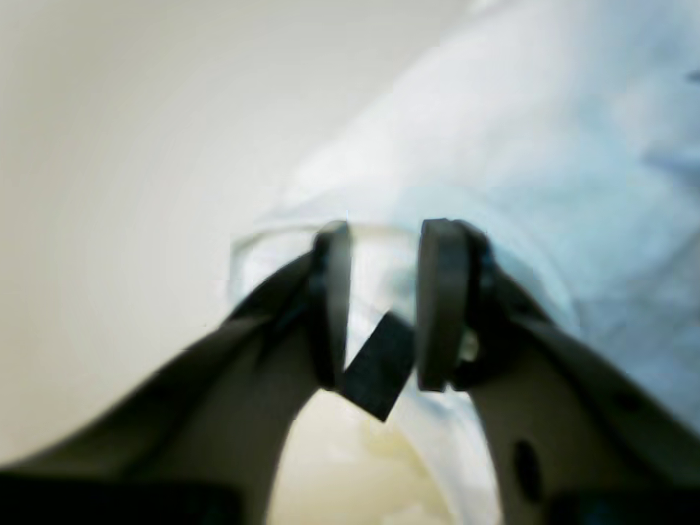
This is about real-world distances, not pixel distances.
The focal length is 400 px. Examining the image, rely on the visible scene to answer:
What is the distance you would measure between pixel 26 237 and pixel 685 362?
34.7cm

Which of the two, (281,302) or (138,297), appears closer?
(281,302)

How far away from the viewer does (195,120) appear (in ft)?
0.722

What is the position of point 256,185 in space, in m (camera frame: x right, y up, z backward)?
(-0.048, 0.040, -0.218)

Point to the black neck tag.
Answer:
[380,366]

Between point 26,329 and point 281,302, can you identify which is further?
point 26,329

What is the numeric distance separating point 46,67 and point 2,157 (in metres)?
0.055

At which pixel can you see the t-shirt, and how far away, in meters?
(546, 146), 0.178 meters

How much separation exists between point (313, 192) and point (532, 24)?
131 millimetres

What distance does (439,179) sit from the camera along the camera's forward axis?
196mm

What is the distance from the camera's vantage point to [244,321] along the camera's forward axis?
85 millimetres

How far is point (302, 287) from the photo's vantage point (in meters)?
0.094

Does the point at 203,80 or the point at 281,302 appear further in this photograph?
the point at 203,80

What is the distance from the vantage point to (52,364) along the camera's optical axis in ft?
0.791

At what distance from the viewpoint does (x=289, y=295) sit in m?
0.092

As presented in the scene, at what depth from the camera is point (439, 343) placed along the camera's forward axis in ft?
0.294

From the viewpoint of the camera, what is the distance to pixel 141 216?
230 mm

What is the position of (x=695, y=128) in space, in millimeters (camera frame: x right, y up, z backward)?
(153, 60, -157)

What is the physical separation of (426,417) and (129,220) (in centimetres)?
19.0
